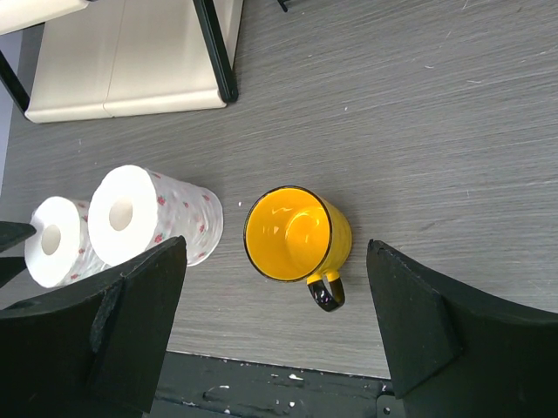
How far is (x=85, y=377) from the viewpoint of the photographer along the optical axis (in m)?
0.076

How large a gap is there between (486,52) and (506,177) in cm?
12.9

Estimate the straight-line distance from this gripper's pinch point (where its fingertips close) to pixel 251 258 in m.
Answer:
0.171

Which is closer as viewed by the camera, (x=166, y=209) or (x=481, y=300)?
(x=481, y=300)

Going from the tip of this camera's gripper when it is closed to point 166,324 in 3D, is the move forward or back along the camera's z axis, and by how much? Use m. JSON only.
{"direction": "back", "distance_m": 0.022}

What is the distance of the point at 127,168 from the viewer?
366mm

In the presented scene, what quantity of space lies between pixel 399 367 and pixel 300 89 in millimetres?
373

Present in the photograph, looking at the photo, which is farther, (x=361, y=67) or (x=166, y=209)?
(x=361, y=67)

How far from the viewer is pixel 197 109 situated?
1.593 feet

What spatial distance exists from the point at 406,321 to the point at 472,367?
0.036 meters

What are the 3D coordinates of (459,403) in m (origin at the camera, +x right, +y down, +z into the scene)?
(0.040, 0.044, 0.076)

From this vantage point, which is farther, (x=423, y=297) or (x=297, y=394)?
(x=297, y=394)

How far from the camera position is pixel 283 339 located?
0.384 metres

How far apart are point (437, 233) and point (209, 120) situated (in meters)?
0.328

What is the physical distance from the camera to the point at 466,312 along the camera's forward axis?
71 mm

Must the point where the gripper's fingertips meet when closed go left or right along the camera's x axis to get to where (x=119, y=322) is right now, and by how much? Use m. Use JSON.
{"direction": "left", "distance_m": 0.040}

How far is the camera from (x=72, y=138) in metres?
0.614

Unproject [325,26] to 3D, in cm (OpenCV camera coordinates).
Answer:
(5.6, -22.7, 42.2)

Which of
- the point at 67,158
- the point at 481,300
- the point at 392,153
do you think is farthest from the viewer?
the point at 67,158

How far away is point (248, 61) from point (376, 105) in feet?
0.641

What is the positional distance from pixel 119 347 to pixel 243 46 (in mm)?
465

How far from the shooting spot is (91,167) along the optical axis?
0.577 meters

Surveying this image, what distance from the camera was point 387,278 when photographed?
0.122 metres

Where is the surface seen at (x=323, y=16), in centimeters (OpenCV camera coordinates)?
(5.4, -24.1, 42.6)

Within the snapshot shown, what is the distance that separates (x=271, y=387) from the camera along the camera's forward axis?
1.250 ft

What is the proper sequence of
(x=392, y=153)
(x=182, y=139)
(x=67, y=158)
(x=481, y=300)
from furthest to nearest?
(x=67, y=158) → (x=182, y=139) → (x=392, y=153) → (x=481, y=300)

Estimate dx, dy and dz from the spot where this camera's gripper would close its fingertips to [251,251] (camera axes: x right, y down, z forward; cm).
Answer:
(-2.4, 2.2, 17.1)
